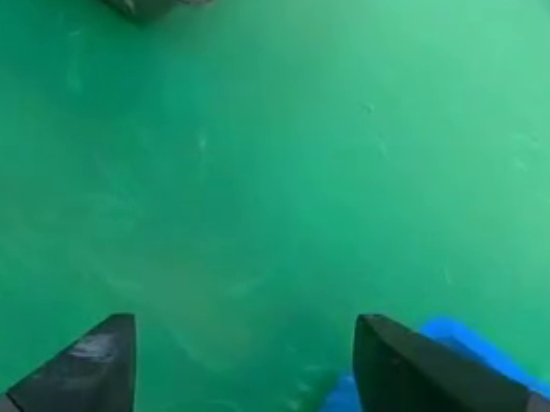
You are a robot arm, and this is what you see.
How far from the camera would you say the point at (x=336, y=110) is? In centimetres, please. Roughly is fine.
~23cm
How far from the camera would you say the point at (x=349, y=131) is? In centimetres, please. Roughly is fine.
~23cm
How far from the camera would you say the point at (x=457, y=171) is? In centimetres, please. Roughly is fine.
~25cm
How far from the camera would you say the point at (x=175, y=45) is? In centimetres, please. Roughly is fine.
~22cm
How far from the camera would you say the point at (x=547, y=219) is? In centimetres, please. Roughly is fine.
~26cm
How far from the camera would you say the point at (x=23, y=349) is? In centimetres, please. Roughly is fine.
~18cm
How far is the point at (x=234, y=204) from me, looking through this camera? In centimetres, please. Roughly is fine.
~21cm
